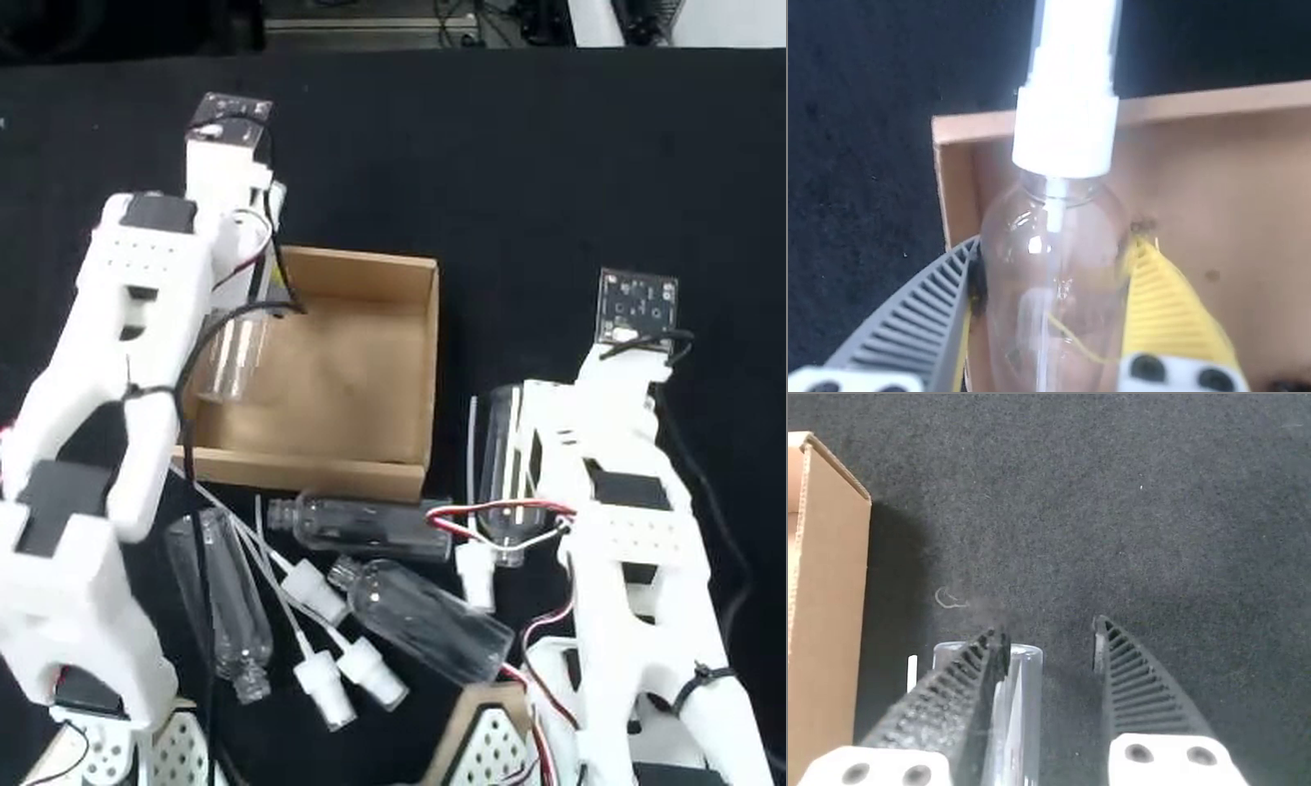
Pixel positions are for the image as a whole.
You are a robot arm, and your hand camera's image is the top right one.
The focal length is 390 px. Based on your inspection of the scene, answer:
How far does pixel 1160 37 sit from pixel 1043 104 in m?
0.10

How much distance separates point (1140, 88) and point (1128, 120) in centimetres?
5.5

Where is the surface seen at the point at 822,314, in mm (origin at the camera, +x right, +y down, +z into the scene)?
(-101, 53, 175)

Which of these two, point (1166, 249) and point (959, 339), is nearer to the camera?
point (959, 339)

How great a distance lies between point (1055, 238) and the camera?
0.331ft

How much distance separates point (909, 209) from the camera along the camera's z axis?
169 mm

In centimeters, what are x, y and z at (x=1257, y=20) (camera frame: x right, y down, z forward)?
(8.3, -7.0, 16.1)

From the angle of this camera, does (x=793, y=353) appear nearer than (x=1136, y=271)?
No

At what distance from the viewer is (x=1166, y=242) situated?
6.92 inches

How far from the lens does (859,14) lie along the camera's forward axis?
0.510 ft

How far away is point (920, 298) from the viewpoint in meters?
0.10

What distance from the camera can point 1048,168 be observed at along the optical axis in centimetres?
9.2

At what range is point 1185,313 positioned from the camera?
9.8 cm

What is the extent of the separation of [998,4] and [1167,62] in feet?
0.24

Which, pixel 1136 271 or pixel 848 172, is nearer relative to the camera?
pixel 1136 271

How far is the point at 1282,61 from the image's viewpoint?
0.16 meters

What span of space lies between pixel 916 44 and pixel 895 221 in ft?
0.24

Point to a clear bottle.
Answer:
[1051,276]
